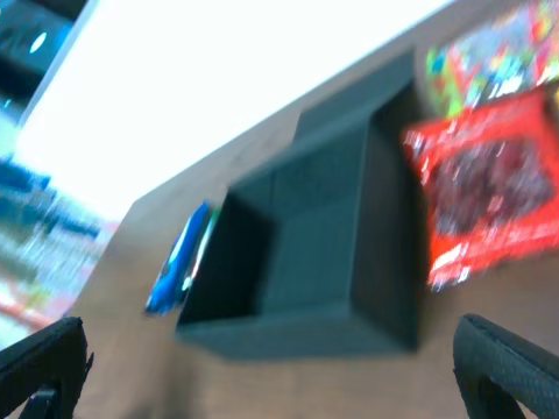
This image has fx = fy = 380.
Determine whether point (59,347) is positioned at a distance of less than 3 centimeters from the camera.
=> No
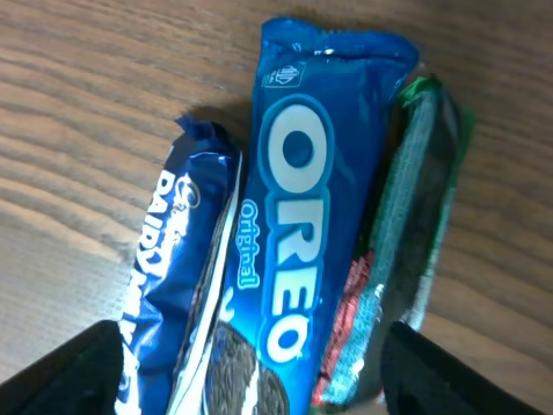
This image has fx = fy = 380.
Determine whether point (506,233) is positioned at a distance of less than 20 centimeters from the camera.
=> Yes
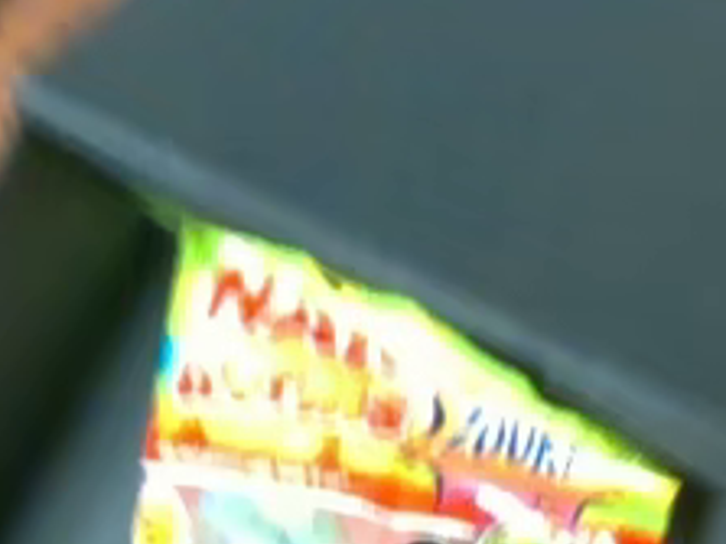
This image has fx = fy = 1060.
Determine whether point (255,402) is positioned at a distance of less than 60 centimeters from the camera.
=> Yes
